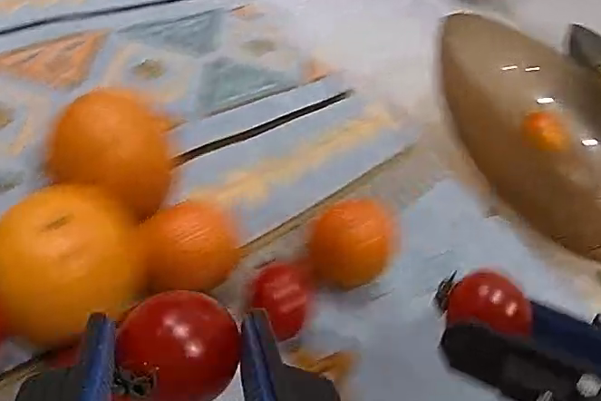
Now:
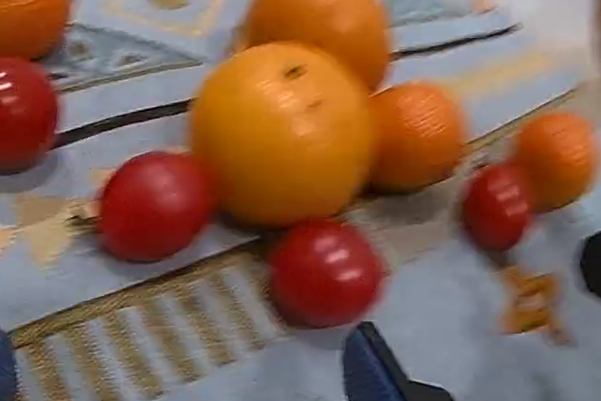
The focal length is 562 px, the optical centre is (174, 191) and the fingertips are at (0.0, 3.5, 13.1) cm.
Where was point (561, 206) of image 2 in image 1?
[357, 286]
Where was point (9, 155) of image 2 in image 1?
out of view
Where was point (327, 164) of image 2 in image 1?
[94, 295]
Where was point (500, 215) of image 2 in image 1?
[277, 311]
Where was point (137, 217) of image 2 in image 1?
out of view
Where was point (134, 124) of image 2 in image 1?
out of view
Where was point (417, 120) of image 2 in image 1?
[185, 241]
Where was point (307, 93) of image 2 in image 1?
[73, 239]
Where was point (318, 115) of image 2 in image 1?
[82, 257]
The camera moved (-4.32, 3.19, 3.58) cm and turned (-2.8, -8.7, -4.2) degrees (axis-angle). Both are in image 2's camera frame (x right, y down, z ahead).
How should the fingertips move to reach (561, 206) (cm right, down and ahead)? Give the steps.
Same point in image 1: (357, 286)
Lens distortion: too large to triangulate
Estimated depth ≈ 19.0 cm
Right of the camera ≈ 15.9 cm
Down from the camera ≈ 0.6 cm
Offset = (right, down, depth) - fingertips = (15.9, 0.6, 19.0) - (0.0, 3.5, 13.1) = (15.9, -2.9, 5.9) cm
Between the fingers? no
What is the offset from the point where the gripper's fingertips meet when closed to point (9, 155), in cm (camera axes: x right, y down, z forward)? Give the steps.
Same point in image 1: out of view, so can't triangulate
Estimated depth ≈ 15.6 cm
Right of the camera = (x - centre x) · depth / focal length = (9 - 174) · 15.6 / 562 = -4.6 cm
Down from the camera = (y - centre y) · depth / focal length = (155 - 191) · 15.6 / 562 = -1.0 cm
Offset = (right, down, depth) - fingertips = (-4.6, -1.0, 15.6) - (0.0, 3.5, 13.1) = (-4.6, -4.5, 2.5) cm
Between the fingers? no
